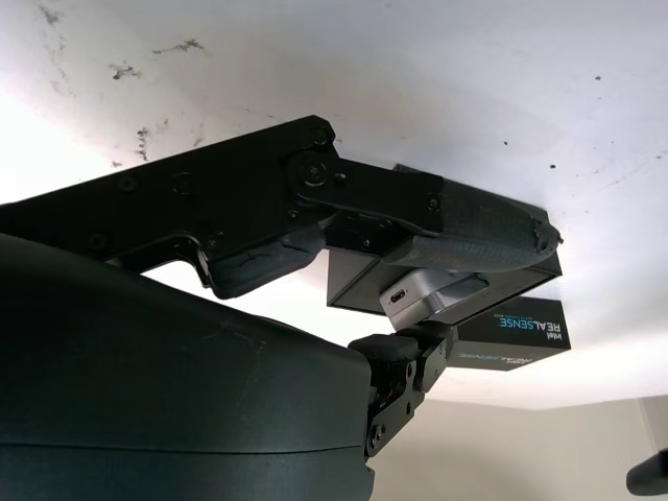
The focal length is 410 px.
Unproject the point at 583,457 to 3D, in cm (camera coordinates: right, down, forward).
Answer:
(68.5, 58.6, 115.3)

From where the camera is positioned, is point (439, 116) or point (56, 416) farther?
point (439, 116)

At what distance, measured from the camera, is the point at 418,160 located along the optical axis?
181 millimetres

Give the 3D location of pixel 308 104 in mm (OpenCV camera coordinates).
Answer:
(-13, -56, 156)

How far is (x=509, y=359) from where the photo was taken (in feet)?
1.118

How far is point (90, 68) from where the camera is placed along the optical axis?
0.143 m

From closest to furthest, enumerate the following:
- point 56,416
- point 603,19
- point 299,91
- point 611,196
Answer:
1. point 56,416
2. point 603,19
3. point 299,91
4. point 611,196

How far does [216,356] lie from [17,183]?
0.693 feet

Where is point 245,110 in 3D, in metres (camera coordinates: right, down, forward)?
(-0.038, -0.055, 0.159)

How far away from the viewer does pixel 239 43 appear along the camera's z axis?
133 millimetres

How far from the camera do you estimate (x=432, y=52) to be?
13.4cm

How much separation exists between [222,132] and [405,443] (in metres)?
1.049

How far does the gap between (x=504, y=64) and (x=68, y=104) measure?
163mm

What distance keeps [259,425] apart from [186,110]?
0.132 meters

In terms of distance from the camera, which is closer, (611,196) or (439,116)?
(439,116)

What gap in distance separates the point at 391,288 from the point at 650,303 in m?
0.245

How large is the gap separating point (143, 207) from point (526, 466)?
1301 millimetres

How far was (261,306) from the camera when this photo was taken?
351mm

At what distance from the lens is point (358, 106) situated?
15.5 centimetres

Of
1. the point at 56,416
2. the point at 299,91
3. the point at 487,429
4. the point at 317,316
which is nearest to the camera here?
the point at 56,416

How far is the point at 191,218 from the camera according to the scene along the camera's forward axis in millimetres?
77

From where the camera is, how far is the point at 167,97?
6.06 inches
